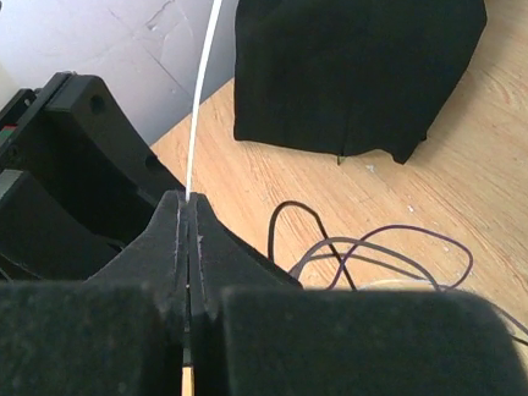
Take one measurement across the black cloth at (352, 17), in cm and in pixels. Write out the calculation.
Actual size ≈ 28.6 cm
Edge pixels: (238, 8), (483, 28)
Size in pixels = √((483 − 238)² + (28 − 8)²) = 246 px
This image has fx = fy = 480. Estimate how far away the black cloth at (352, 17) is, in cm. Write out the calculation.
Distance from the camera = focal length × actual size ÷ size in pixels = 480 × 28.6 ÷ 246 = 55.8 cm
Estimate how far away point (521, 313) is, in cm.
37.3
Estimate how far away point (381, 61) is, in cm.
52.2
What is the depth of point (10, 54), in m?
0.688
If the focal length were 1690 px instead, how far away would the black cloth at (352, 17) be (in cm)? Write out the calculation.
Distance from the camera = focal length × actual size ÷ size in pixels = 1690 × 28.6 ÷ 246 = 196.5 cm
